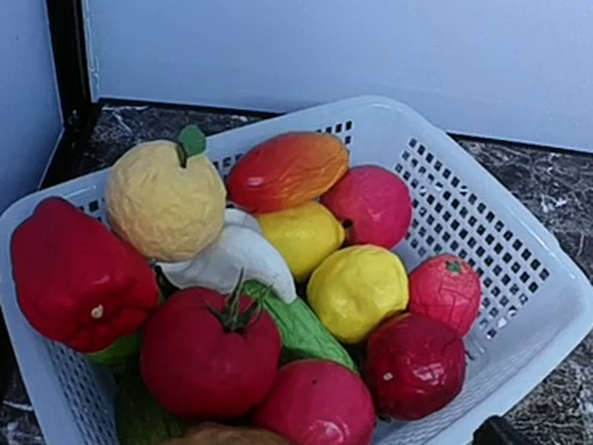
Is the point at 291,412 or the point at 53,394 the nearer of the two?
the point at 53,394

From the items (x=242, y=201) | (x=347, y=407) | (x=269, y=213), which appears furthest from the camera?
(x=269, y=213)

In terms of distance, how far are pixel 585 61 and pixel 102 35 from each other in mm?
563

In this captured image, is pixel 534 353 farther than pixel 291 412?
Yes

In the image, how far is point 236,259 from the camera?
1.133ft

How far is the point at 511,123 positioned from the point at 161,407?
545 mm

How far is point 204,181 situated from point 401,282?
0.154 meters

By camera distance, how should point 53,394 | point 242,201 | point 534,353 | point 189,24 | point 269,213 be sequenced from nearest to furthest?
point 53,394 → point 534,353 → point 242,201 → point 269,213 → point 189,24

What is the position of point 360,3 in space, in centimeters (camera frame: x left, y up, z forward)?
(-6.9, 22.1, 52.6)

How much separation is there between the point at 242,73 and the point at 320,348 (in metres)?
0.345

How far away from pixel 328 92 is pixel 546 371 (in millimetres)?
403

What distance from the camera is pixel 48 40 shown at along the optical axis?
501 millimetres

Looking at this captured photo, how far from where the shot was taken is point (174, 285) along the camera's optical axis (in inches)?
13.86

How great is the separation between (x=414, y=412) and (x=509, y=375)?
0.212 feet

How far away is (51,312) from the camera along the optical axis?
0.254 m

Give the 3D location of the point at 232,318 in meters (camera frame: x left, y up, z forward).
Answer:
(0.034, -0.052, 0.291)

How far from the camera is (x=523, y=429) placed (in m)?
0.386

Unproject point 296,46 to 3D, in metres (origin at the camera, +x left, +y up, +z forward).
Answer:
(-0.002, 0.186, 0.562)

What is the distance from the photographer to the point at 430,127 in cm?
44.3

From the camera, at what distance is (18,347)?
25.8cm

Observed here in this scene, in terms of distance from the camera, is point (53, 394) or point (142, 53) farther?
point (142, 53)

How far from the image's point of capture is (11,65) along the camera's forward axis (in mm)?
420

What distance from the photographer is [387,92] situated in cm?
60.9
